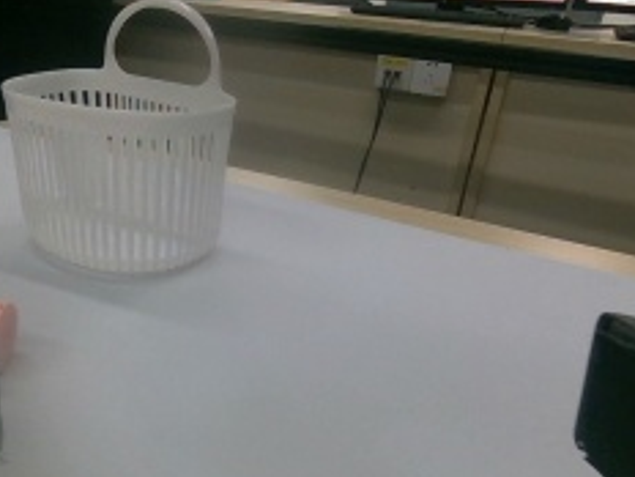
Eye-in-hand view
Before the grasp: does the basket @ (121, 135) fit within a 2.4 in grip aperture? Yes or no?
No.

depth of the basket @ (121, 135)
It's roughly 30 cm from the lens.

